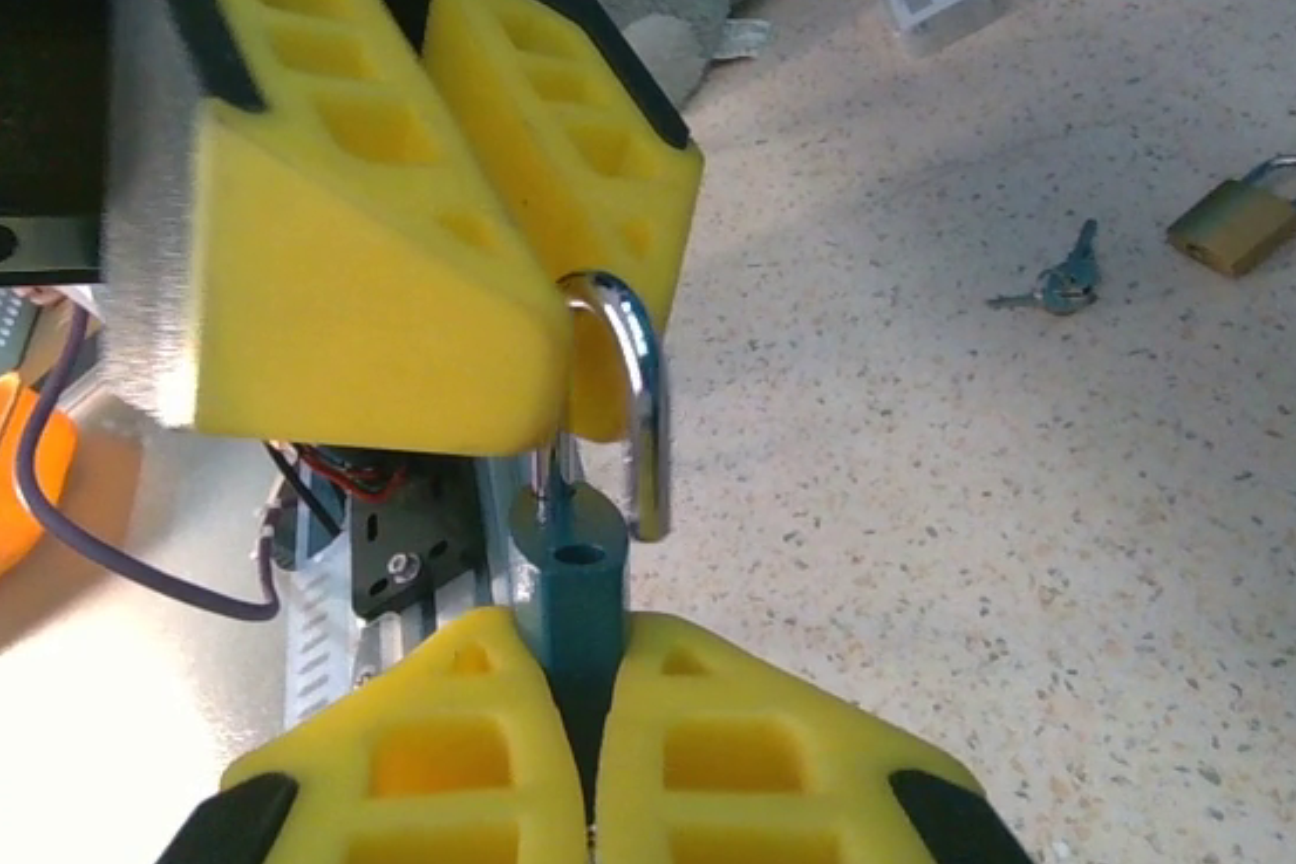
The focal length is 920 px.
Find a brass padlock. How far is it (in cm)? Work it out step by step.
Position in the image: (1236, 216)
Endpoints: (1229, 181), (1281, 244)
Apparent span = √((1281 - 1229)² + (244 - 181)²) = 82 px
Real span ≈ 2.4 cm
Depth = focal length · real span / apparent span = 920 · 2.4 / 82 = 26.9 cm
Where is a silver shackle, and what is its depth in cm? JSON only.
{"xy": [633, 399], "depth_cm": 8.6}
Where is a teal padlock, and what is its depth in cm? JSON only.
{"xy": [575, 588], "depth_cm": 8.0}
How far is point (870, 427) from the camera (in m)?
0.316
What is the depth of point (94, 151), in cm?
12.6
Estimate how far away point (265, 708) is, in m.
0.421
